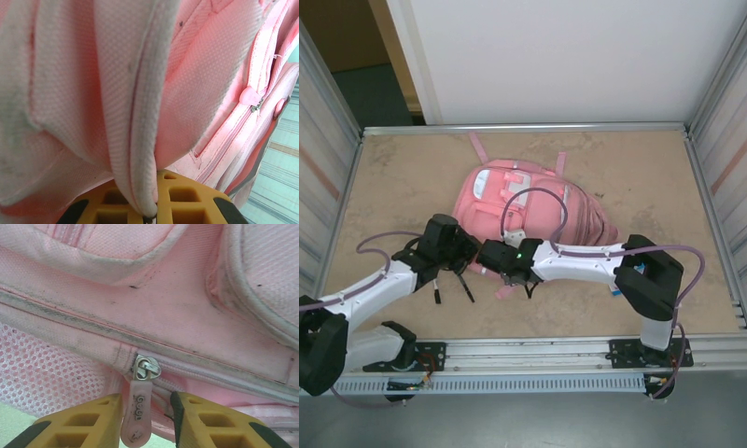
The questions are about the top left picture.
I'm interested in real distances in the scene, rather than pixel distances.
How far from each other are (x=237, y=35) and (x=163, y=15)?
0.105 feet

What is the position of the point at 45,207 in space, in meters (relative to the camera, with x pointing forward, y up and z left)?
(0.081, -0.043, 0.046)

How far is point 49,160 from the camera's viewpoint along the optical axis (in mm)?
68

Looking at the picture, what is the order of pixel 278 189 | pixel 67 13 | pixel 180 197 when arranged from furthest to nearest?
pixel 278 189 → pixel 180 197 → pixel 67 13

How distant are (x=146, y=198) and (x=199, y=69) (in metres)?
0.050

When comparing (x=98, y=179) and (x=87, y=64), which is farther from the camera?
(x=98, y=179)

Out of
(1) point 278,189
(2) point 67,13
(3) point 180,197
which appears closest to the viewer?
(2) point 67,13

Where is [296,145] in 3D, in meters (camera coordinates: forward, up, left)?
(0.663, -0.127, -0.548)

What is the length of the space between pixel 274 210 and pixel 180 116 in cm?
76.9

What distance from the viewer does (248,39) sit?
0.063 m

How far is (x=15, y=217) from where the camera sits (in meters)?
0.074

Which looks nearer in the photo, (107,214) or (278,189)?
(107,214)

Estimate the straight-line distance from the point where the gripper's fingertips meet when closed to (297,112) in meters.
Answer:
0.848

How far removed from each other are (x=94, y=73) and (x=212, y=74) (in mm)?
42

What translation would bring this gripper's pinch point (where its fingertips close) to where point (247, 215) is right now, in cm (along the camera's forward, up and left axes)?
(55.7, -34.6, -35.8)

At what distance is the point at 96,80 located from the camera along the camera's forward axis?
0.064 m

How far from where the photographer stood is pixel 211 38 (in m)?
0.067

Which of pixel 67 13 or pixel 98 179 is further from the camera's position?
pixel 98 179

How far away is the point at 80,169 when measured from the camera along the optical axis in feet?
0.264

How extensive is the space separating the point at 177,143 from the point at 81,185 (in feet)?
0.165

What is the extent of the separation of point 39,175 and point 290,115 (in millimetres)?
886

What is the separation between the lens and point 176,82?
70 millimetres

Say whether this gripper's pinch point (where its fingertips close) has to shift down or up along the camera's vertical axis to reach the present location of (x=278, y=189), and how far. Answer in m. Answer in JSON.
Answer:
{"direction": "down", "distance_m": 0.243}

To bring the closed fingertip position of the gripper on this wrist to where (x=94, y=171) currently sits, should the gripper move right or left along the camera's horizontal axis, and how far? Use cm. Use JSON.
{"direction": "left", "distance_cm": 2.5}

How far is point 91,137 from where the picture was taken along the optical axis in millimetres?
69

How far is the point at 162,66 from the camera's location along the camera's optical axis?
0.170ft

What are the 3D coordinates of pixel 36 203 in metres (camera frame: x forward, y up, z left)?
(0.076, -0.039, 0.047)
